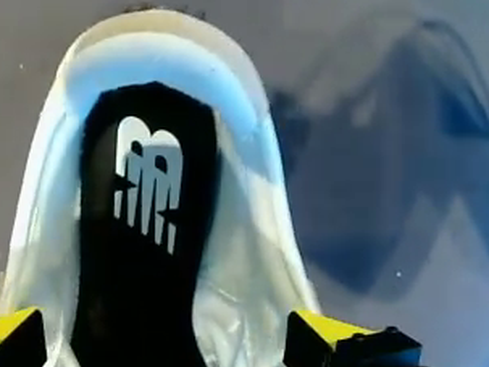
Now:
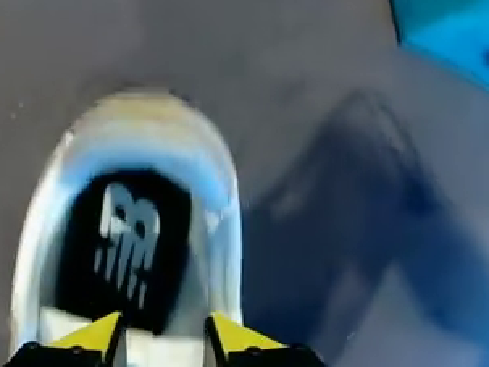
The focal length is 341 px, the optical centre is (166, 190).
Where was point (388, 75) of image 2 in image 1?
out of view
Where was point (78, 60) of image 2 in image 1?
[80, 3]
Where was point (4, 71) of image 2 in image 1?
[4, 28]
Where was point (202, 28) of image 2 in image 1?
out of view
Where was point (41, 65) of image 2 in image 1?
[41, 15]
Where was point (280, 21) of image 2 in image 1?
out of view
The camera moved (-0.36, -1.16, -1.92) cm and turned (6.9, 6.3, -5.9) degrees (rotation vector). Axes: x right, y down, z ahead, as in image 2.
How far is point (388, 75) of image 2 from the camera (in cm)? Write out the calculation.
Same point in image 1: out of view, so can't triangulate
Depth by eye ≈ 22.6 cm
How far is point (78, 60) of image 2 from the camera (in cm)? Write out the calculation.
Same point in image 1: (80, 3)
Lens distortion: too large to triangulate
Depth by eye ≈ 19.8 cm
